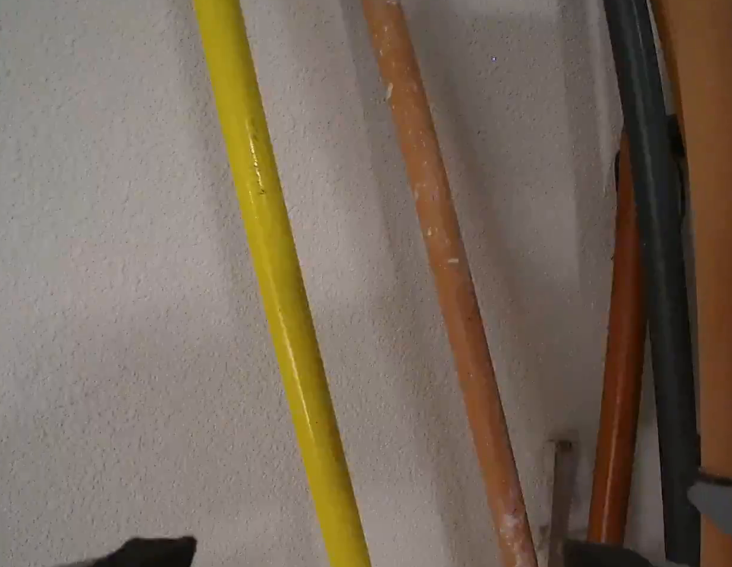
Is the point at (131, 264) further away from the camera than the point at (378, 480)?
No
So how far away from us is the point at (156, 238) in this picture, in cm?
~38.4 cm
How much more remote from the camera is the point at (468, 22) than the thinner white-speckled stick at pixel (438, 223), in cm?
~7.5 cm
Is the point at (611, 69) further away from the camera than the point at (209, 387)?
Yes
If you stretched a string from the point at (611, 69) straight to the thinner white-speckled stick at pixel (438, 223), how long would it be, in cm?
~24.4 cm
